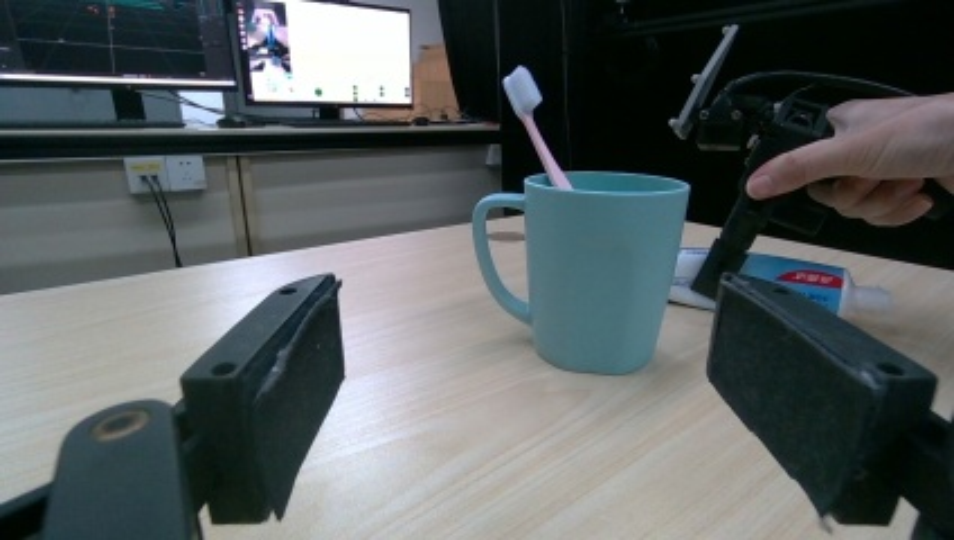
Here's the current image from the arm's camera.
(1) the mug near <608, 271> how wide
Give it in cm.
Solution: Something like 10.8 centimeters.
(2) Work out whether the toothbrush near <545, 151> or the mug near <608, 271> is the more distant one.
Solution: My answer is the toothbrush.
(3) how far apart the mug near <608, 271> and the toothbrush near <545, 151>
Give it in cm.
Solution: It comes to 9.2 centimeters.
